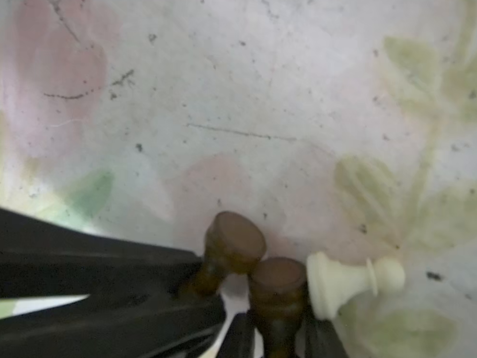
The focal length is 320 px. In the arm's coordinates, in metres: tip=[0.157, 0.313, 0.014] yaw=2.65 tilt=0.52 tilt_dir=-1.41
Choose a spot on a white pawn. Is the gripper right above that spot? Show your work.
White pawn: pixel (336, 280)
Going straight down, the gripper lands at: (277, 328)
Offset right in the picture ≈ 0.017 m
Offset up in the picture ≈ 0.018 m
Picture right, in the arm's axes = (cos(yaw), sin(yaw)) = (cos(2.65), sin(2.65)) = (-0.882, 0.472)
Picture up, in the arm's axes = (-sin(yaw), cos(yaw)) = (-0.472, -0.882)
Move = offset right × picture right + offset up × picture up = 0.017 × (-0.882, 0.472) + 0.018 × (-0.472, -0.882) = (-0.023, -0.008) m
Goal = tip + move = (0.157, 0.313) + (-0.023, -0.008) = (0.134, 0.305) m
Distance to move = √((-0.023)² + (-0.008)²) = 0.024 m
Lined up (within 0.02 m)? 0.024 ≥ 0.02, so no
